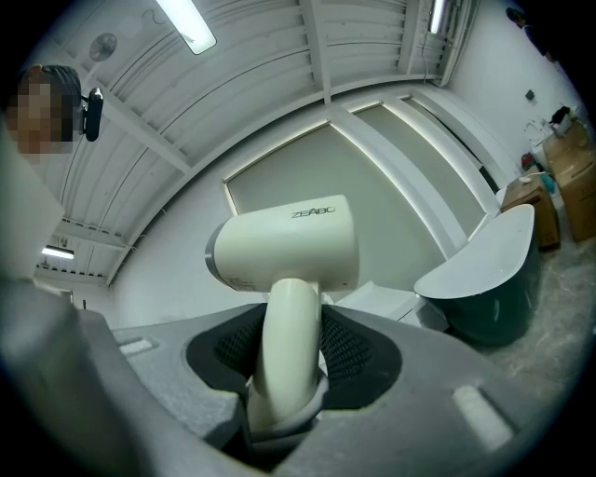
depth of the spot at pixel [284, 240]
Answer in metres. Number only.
0.088
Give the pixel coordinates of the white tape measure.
Not in the image.
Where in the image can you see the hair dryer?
[288, 246]
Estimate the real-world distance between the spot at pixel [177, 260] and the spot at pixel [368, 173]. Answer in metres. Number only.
2.387
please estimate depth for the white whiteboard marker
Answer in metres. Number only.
Not visible.
